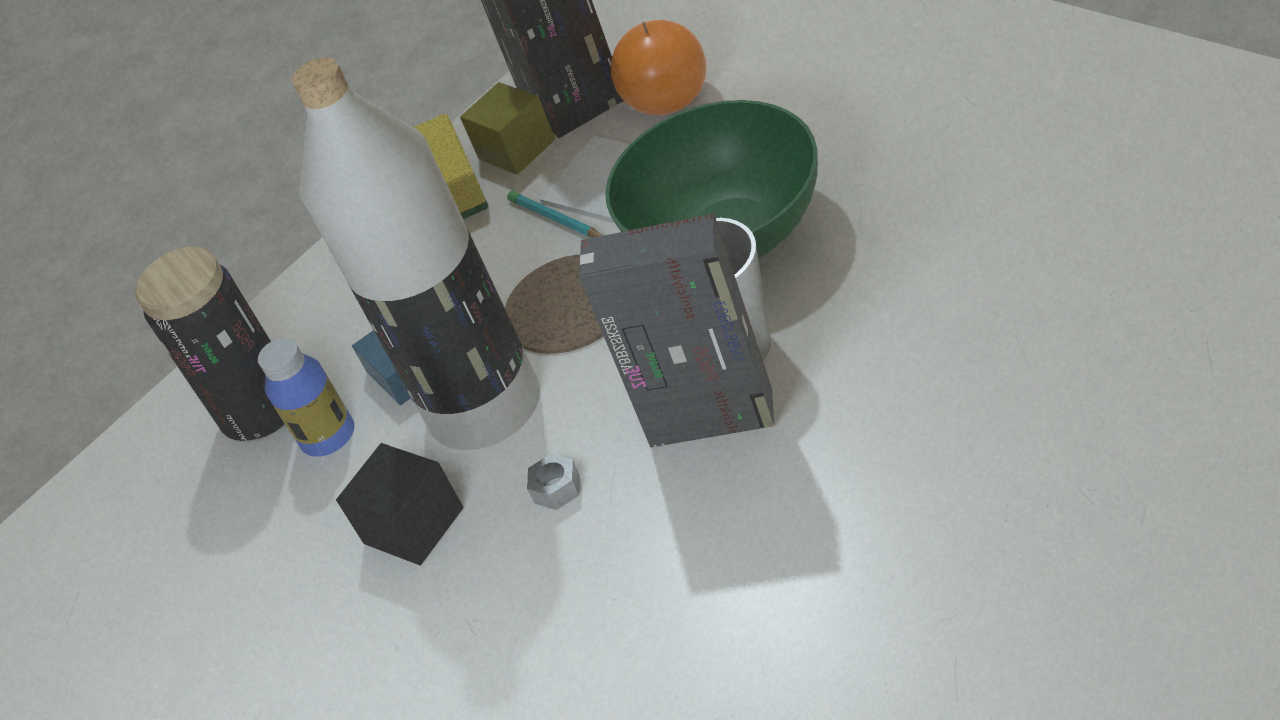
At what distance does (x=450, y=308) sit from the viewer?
117.9 centimetres

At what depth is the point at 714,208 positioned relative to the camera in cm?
137.0

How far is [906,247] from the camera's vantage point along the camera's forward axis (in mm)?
1290

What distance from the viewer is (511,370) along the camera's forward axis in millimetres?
1245

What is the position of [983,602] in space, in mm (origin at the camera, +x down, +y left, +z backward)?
(146, -207, -1068)

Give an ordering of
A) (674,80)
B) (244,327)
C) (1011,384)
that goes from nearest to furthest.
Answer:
(1011,384)
(244,327)
(674,80)

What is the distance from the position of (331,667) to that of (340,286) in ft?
1.231

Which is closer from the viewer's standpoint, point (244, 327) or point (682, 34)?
point (244, 327)

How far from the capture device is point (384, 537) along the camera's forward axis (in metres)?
1.205

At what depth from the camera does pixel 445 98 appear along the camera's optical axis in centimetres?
281.7

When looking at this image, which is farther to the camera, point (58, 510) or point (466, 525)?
point (58, 510)

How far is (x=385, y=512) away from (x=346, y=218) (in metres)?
0.202

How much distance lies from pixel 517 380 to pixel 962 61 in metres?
0.455

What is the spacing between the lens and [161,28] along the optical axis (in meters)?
3.207

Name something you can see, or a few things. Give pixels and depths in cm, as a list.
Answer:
- jar (210,338): 125.9 cm

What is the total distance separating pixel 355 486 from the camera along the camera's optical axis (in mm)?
1203

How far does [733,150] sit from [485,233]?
213mm

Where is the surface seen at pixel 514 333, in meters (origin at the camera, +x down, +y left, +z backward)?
(-0.019, 0.089, -1.254)
